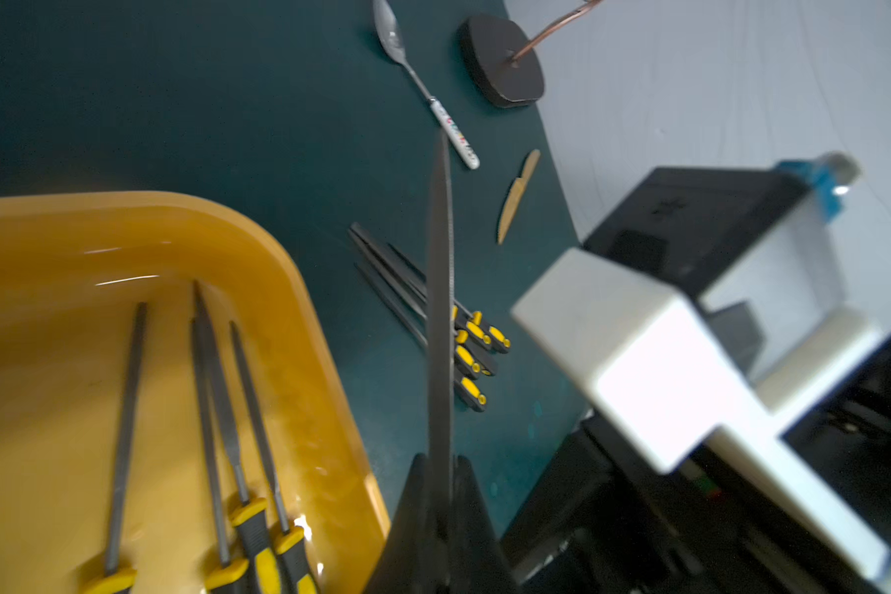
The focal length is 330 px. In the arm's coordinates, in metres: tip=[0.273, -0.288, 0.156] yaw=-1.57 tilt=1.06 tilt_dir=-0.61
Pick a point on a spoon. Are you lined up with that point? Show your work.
Spoon: pixel (387, 27)
Going straight down, the gripper lands at: (270, 444)
Gap right in the image ≈ 0.051 m
Gap up in the image ≈ 0.350 m
Image right, in the arm's axes = (cos(yaw), sin(yaw)) = (cos(-1.57), sin(-1.57)) = (0.001, -1.000)
Image up, in the arm's axes = (-sin(yaw), cos(yaw)) = (1.000, 0.001)
Move = gap right × image right + gap up × image up = 0.051 × (0.001, -1.000) + 0.350 × (1.000, 0.001) = (0.350, -0.051) m
Goal = tip + move = (0.273, -0.288) + (0.350, -0.051) = (0.623, -0.339) m
Length of the move = √(0.350² + (-0.051)²) = 0.354 m
Lined up (within 0.02 m)? 0.354 ≥ 0.02, so no
